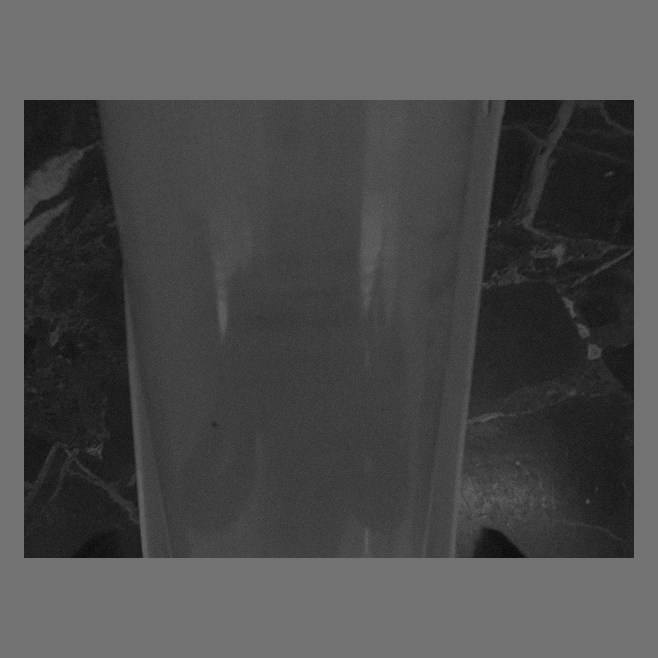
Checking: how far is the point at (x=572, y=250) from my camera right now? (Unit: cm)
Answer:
17.6
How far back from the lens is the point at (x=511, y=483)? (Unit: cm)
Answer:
20.3
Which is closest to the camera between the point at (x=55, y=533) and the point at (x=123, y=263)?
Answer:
point at (x=123, y=263)
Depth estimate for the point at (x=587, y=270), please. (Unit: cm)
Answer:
17.8
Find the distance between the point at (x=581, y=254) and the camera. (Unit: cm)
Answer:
17.7
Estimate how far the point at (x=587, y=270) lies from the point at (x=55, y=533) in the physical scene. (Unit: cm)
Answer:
24.2
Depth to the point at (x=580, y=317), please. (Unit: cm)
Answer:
18.4
